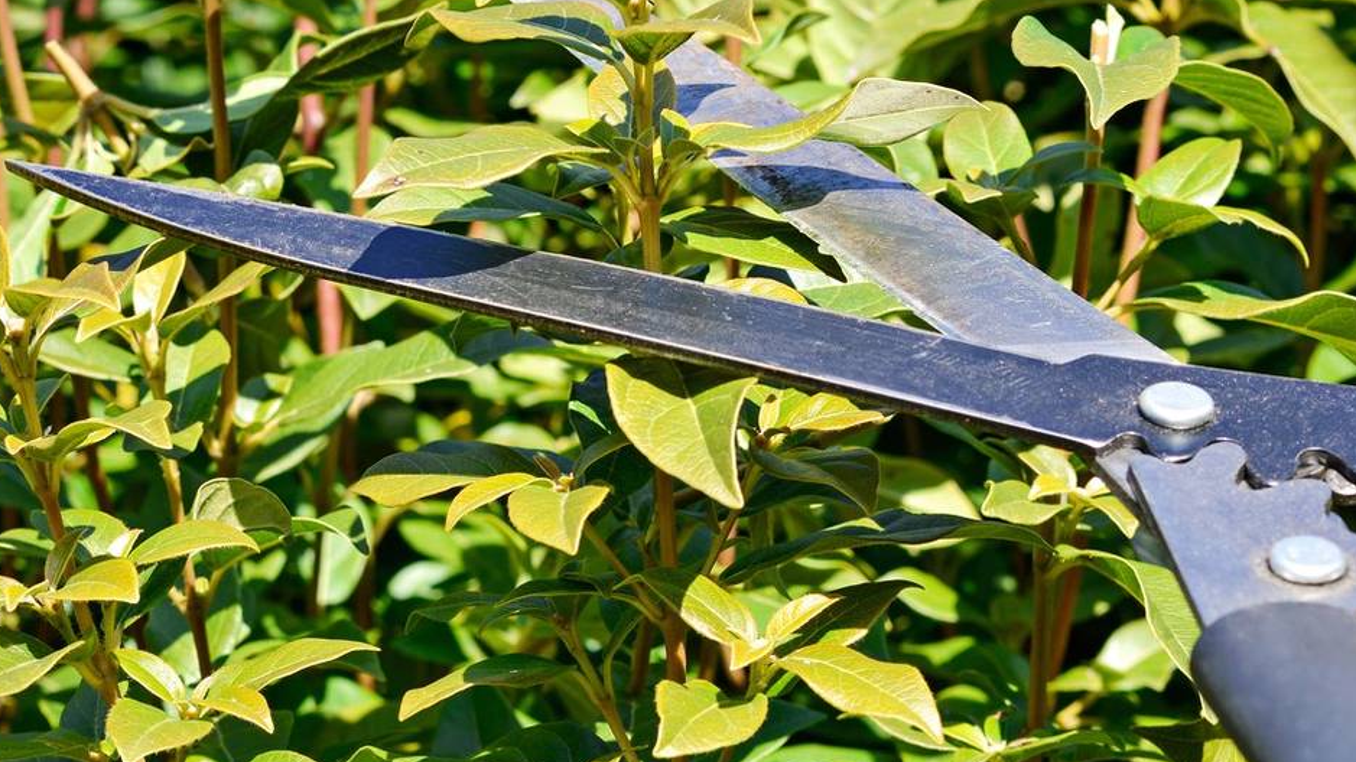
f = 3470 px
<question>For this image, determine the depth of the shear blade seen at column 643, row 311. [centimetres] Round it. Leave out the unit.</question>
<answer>65</answer>
